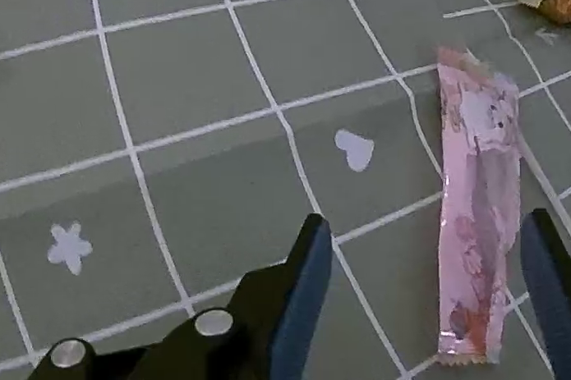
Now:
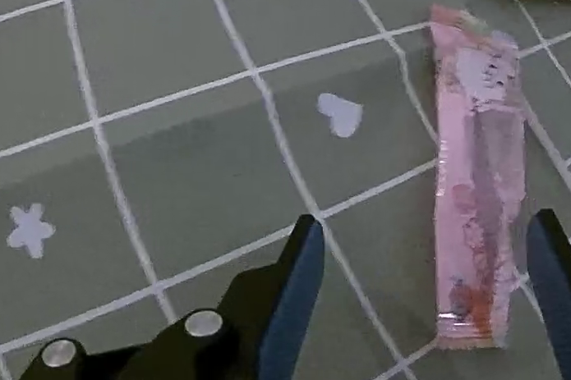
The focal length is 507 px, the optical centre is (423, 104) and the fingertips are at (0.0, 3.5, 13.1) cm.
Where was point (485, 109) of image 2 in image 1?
[486, 148]
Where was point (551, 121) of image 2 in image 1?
[547, 158]
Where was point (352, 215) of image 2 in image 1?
[363, 240]
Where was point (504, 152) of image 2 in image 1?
[502, 187]
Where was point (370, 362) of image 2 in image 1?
[376, 373]
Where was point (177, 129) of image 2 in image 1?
[207, 159]
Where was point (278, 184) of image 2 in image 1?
[298, 211]
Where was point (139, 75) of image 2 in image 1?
[168, 104]
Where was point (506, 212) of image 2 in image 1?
[503, 242]
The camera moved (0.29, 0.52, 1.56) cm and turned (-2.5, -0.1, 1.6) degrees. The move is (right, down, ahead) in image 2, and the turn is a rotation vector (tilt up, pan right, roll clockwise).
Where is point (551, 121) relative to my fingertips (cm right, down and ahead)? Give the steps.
In image 1: (547, 158)
Lens distortion: small
With the camera's turn undone = (547, 158) rotated by (2.5, 0.1, -1.6) degrees = (549, 132)
Shift in y = 132 - 121 = 11 px
Pixels from centre = 132 - 104 = 28 px
Depth = (focal length * move down - pixels from centre * move ahead) / shift = (507 * 0.52 - 28 * 1.56) / 11 = (263.64 - 43.68) / 11 = 219.96 / 11 = 20.0 cm
Right of the camera ~ 5.2 cm
Down from the camera ~ 0.7 cm
From the fingertips = (right, down, depth) - fingertips = (5.2, 0.7, 20.0) - (0.0, 3.5, 13.1) = (5.2, -2.8, 6.9) cm
Between the fingers? no
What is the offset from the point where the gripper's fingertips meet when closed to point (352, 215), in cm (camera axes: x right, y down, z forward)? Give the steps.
In image 1: (363, 240)
Lens distortion: small
With the camera's turn undone = (363, 240) rotated by (2.5, 0.1, -1.6) degrees = (368, 218)
Shift in x = 368 - 352 = 16 px
Pixels from centre = 368 - 423 = -55 px
Depth = (focal length * move right - pixels from centre * move ahead) / shift = (507 * 0.29 - (-55) * 1.56) / 16 = (147.03 - (-85.8)) / 16 = 232.83 / 16 = 14.6 cm
Right of the camera = (x - centre x) * depth / focal length = (352 - 423) * 14.6 / 507 = -2.0 cm
Down from the camera = (y - centre y) * depth / focal length = (215 - 104) * 14.6 / 507 = 3.2 cm
From the fingertips = (right, down, depth) - fingertips = (-2.0, 3.2, 14.6) - (0.0, 3.5, 13.1) = (-2.0, -0.3, 1.5) cm
Between the fingers? no
